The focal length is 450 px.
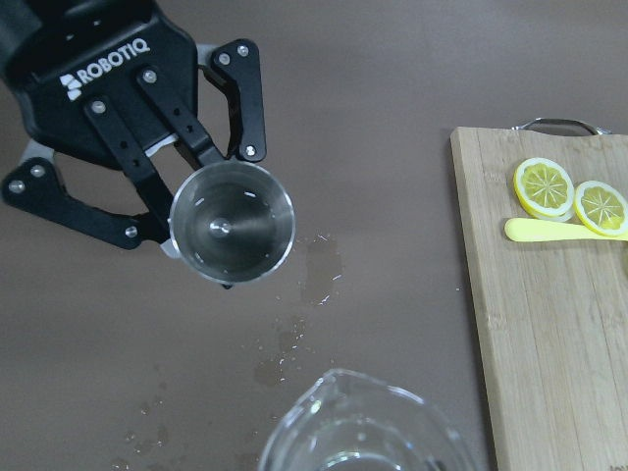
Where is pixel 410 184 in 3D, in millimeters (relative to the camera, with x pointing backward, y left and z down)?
(-424, -89, -46)

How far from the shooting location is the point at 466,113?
459 mm

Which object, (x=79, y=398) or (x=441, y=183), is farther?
(x=441, y=183)

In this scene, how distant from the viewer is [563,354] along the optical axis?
0.378m

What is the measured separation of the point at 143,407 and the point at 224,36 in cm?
34.0

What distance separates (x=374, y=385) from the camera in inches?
14.26

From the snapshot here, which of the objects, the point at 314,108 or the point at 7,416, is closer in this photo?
the point at 7,416

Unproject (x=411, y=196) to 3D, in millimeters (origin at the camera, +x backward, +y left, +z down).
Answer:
(-420, -89, -35)

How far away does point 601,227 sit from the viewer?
1.341 feet

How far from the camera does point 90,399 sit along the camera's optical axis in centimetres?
32.7

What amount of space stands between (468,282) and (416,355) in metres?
0.083

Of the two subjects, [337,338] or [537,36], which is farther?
[537,36]

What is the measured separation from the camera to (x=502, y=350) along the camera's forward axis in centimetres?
37.1

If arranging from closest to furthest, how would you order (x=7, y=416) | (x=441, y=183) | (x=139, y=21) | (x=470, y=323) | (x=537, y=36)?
(x=139, y=21) < (x=7, y=416) < (x=470, y=323) < (x=441, y=183) < (x=537, y=36)

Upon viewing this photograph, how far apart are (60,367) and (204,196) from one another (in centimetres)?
22.9

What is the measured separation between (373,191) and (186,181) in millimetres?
263

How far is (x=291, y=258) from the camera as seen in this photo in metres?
0.384

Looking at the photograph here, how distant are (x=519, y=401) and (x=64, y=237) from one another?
384 millimetres

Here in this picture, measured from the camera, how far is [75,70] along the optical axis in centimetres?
19.8

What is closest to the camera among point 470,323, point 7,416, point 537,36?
point 7,416

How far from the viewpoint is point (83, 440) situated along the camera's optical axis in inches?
12.54

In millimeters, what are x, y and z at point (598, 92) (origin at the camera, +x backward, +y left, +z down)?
(-495, -310, -155)

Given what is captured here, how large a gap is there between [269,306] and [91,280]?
5.49 inches
